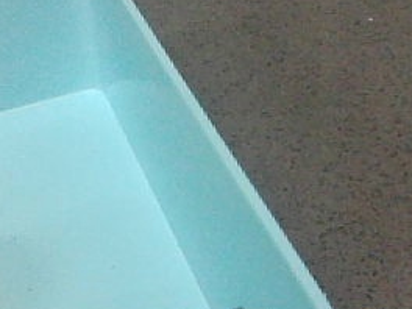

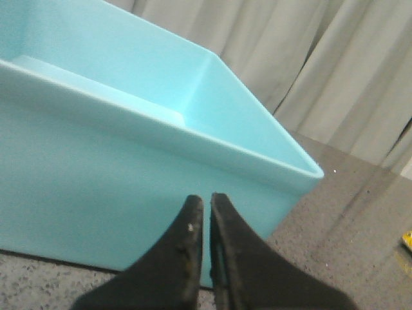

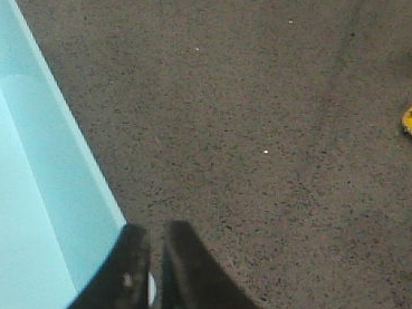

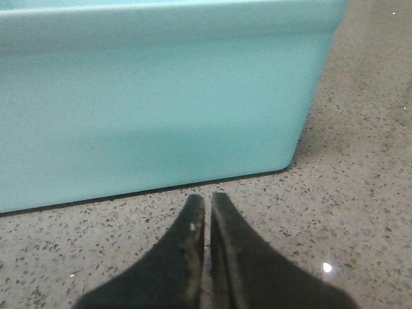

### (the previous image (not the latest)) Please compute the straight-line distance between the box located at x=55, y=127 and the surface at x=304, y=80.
298 millimeters

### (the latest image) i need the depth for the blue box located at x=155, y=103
144 millimeters

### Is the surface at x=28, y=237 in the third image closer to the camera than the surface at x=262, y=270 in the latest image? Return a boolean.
false

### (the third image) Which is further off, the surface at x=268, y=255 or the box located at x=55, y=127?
the surface at x=268, y=255

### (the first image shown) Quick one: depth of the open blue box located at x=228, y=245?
288 millimeters

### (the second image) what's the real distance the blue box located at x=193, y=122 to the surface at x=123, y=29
147 millimeters

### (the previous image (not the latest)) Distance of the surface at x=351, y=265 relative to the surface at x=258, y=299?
70 millimeters

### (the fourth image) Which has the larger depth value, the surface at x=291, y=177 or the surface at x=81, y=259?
the surface at x=291, y=177

